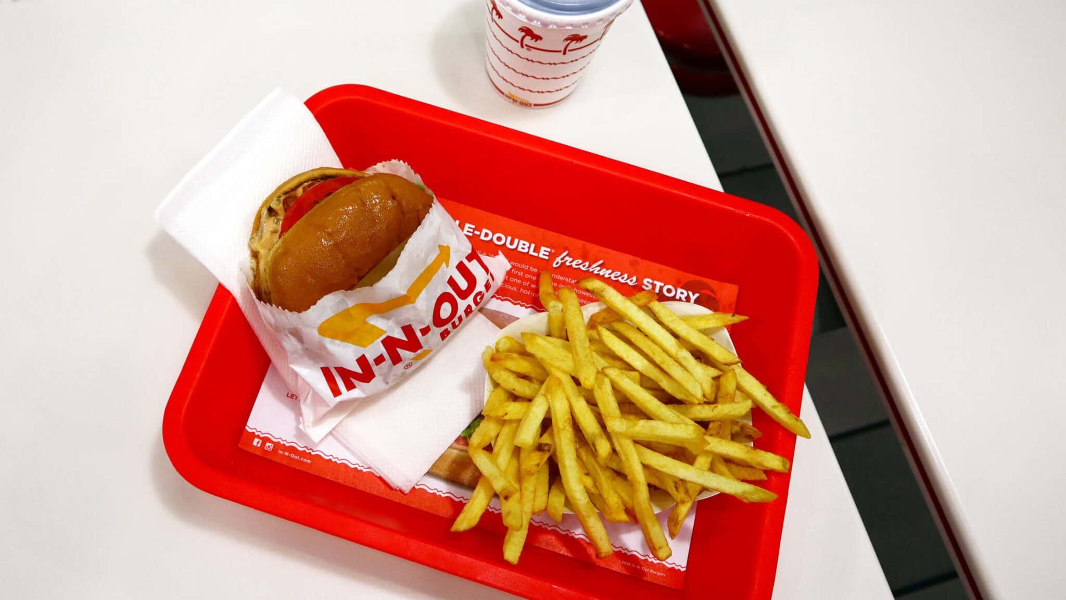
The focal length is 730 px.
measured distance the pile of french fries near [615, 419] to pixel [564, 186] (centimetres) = 16.8
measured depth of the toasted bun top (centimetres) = 39.1
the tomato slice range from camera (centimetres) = 42.2
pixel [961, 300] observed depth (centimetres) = 48.2
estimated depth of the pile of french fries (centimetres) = 37.8
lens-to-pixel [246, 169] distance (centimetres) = 42.7
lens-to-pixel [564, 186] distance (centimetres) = 47.5
